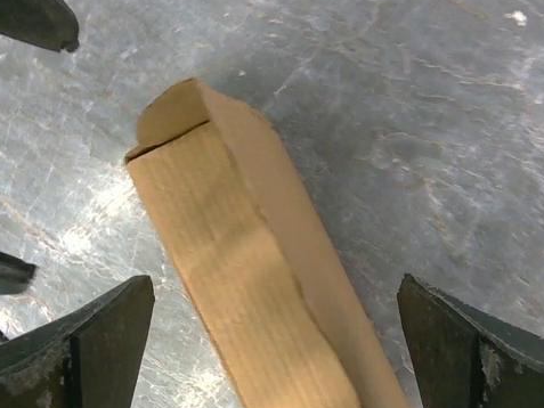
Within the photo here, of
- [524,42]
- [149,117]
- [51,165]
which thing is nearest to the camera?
[149,117]

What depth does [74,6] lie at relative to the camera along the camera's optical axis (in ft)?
0.875

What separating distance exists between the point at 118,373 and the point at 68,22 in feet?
0.315

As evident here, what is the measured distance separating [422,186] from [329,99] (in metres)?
0.073

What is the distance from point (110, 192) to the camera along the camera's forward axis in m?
0.268

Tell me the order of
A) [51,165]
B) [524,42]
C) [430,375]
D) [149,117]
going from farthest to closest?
[51,165] > [524,42] > [149,117] > [430,375]

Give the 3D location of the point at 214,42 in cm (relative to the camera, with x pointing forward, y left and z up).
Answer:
(26.1, 3.2, 9.2)

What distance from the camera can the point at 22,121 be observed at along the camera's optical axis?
0.890 feet

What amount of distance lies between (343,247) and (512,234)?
0.317 feet

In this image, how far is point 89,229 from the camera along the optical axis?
27.0cm

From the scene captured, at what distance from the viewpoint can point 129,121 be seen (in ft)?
0.873

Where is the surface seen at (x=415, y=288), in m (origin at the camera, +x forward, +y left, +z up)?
(0.132, -0.043, -0.026)

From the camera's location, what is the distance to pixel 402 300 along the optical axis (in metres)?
0.147

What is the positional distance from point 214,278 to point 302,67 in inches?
5.62

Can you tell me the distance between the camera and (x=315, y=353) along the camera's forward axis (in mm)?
162

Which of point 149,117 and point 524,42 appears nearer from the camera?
point 149,117

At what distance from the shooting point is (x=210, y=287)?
0.558ft

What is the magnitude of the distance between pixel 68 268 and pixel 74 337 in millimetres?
196

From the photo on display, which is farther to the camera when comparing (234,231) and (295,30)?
(295,30)

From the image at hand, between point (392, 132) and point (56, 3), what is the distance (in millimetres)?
184

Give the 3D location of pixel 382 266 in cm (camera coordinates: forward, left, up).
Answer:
(25.7, -6.4, -3.6)

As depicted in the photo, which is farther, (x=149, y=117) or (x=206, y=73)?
(x=206, y=73)

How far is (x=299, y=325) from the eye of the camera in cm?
16.3
